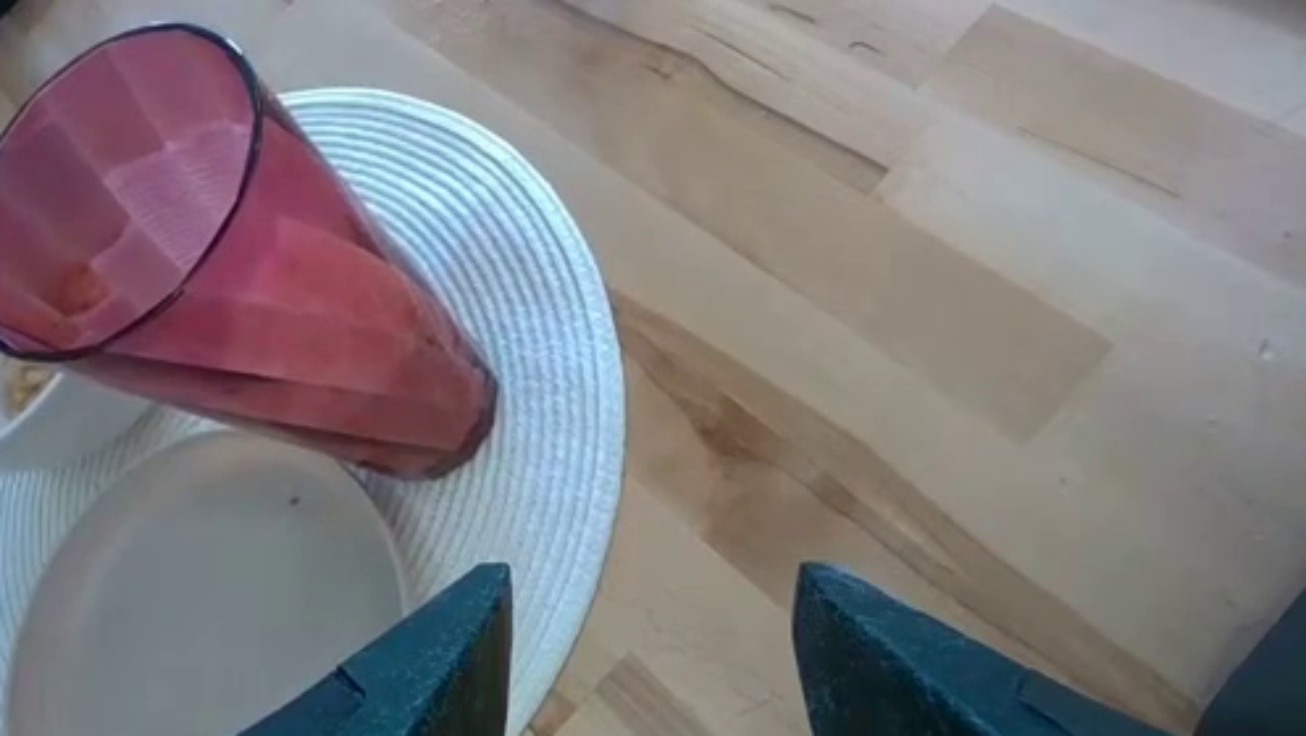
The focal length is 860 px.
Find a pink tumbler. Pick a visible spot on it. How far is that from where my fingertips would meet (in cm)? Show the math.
Where the fingertips would meet: pixel (677, 614), depth ≈ 10.9 cm
Pink tumbler: pixel (166, 308), depth ≈ 18.4 cm
Forward = object depth - fingertip depth = 18.4 - 10.9 = 7.5 cm
Right of the fingertips ≈ -10.2 cm
Down from the fingertips ≈ -5.3 cm
Straight-line distance = √(forward² + right² + down²) = √(7.5² + (-10.2)² + (-5.3)²) = 13.7 cm
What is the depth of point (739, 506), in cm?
29.4
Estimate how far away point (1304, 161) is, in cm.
26.5
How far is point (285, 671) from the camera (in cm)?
32.9
